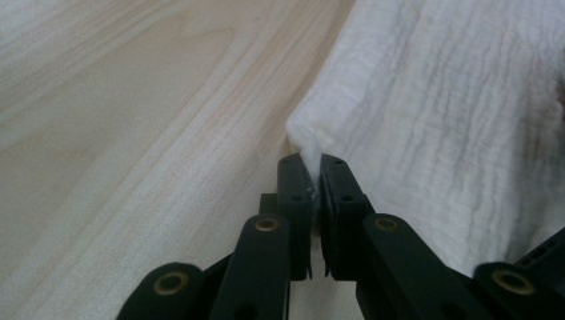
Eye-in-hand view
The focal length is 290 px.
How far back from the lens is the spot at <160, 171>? 104 millimeters
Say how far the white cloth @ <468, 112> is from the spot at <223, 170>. 132 millimeters
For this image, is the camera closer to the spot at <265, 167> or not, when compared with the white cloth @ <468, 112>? Yes
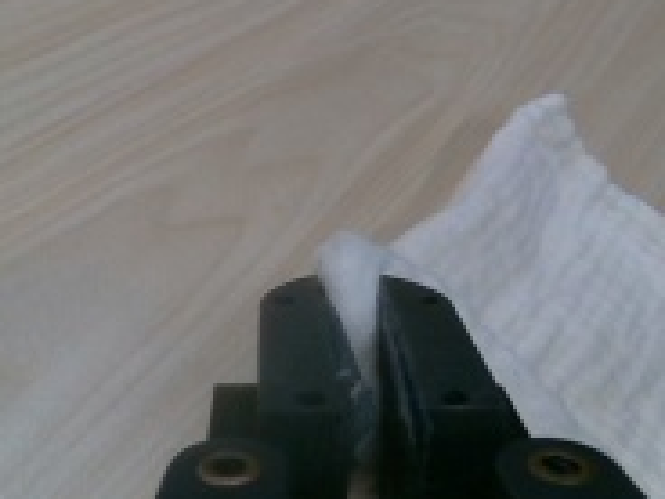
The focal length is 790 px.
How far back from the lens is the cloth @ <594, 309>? 260 millimeters
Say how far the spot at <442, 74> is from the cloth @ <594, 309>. 114 millimeters
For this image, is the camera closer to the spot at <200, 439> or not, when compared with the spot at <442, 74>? Yes
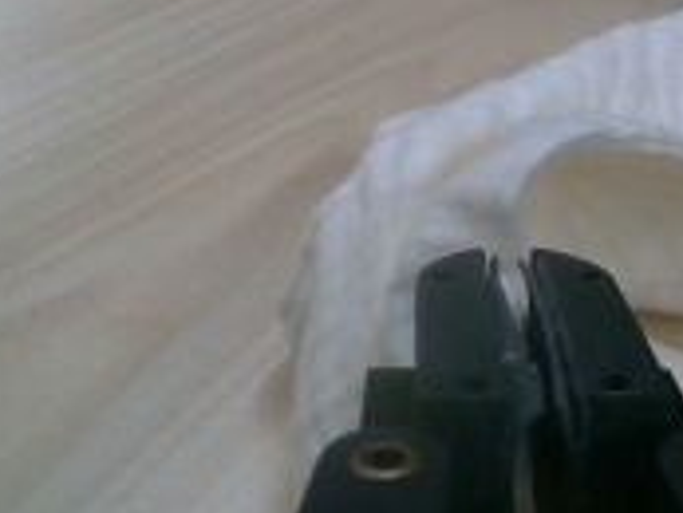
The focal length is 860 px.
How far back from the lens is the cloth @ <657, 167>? 153 millimeters
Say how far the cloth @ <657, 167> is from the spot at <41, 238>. 125 millimeters
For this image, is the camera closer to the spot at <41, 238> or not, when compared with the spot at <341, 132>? Yes
